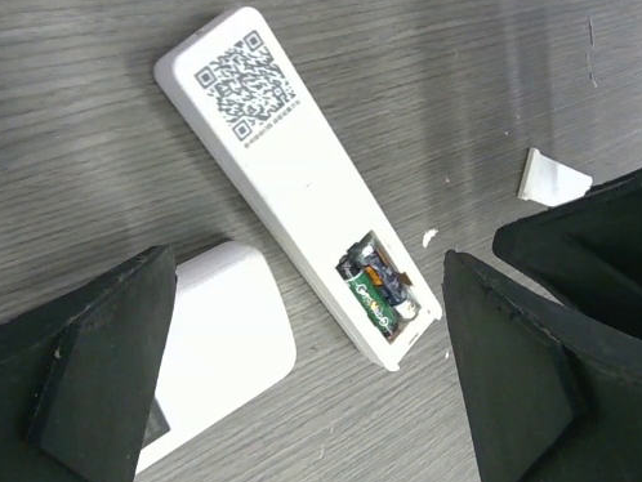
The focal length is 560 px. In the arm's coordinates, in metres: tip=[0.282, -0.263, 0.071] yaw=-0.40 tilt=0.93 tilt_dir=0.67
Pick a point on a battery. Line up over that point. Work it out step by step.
Battery: at (379, 313)
Going straight down, the gripper lands at: (218, 231)
Offset right in the image ≈ 0.059 m
Offset up in the image ≈ -0.035 m
Image right, in the arm's axes = (cos(yaw), sin(yaw)) = (cos(-0.40), sin(-0.40)) = (0.921, -0.389)
Image up, in the arm's axes = (-sin(yaw), cos(yaw)) = (0.389, 0.921)
Move = offset right × image right + offset up × image up = 0.059 × (0.921, -0.389) + (-0.035) × (0.389, 0.921) = (0.041, -0.055) m
Goal = tip + move = (0.282, -0.263) + (0.041, -0.055) = (0.323, -0.318) m
Distance to move = √(0.041² + (-0.055)²) = 0.069 m
Already lined up (within 0.02 m)? 0.069 ≥ 0.02, so no
